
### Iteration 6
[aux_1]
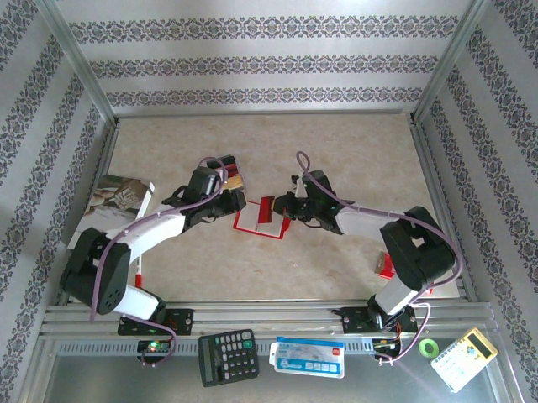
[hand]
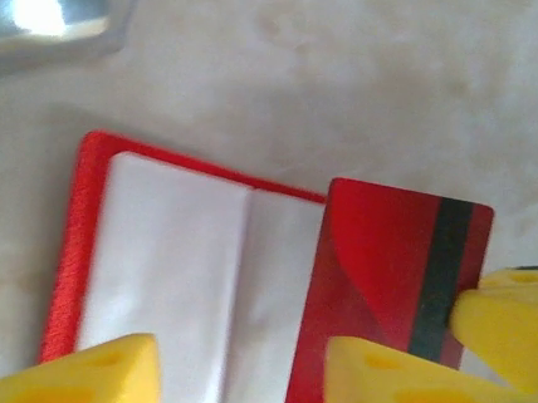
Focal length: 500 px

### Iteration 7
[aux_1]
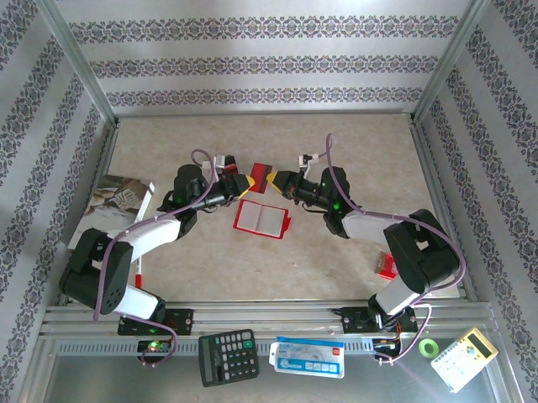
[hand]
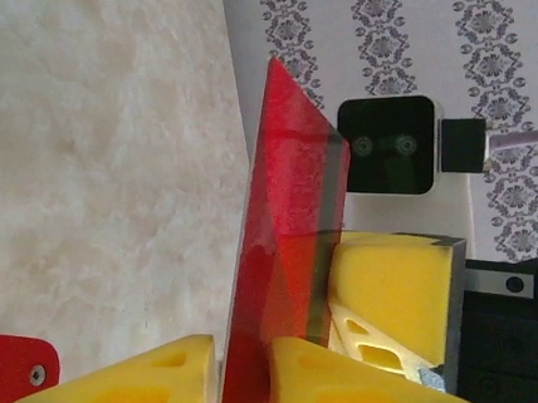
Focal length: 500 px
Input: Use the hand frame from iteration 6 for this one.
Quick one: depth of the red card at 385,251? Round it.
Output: 16cm
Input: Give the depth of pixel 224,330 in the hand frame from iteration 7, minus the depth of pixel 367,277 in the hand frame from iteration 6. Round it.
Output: 37cm
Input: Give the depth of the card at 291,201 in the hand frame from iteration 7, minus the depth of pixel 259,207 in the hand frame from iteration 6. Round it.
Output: -10cm
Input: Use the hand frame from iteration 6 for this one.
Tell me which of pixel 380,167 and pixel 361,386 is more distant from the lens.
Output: pixel 380,167
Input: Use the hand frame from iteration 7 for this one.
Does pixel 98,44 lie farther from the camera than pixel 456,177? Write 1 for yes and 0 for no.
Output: 1
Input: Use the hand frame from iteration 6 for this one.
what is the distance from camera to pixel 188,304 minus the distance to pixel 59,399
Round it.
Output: 11cm
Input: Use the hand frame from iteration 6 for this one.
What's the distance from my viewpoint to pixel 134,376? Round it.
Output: 8cm
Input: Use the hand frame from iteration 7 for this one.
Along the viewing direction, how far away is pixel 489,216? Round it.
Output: 68cm
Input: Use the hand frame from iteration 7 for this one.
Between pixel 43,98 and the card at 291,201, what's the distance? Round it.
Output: 27cm
